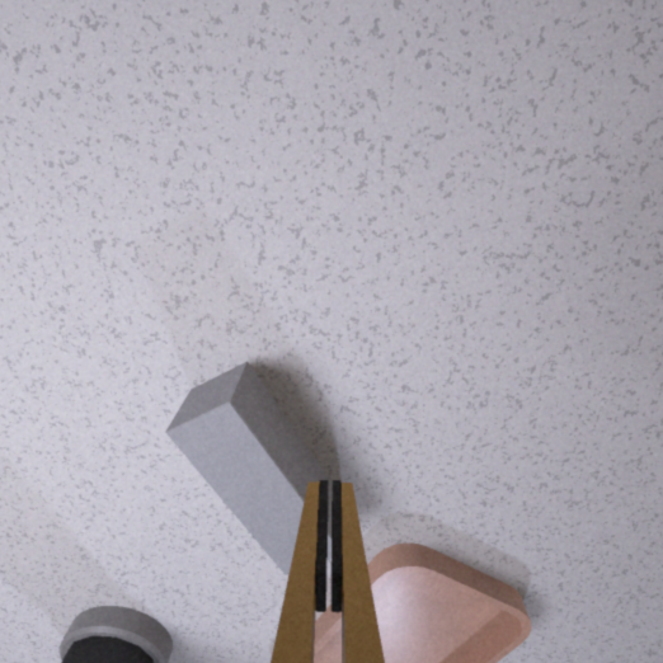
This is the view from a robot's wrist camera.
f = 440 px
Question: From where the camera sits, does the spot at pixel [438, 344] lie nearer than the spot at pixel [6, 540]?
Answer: Yes.

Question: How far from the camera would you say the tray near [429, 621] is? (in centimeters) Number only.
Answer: 36.3

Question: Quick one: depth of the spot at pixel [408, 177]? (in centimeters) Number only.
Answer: 22.6

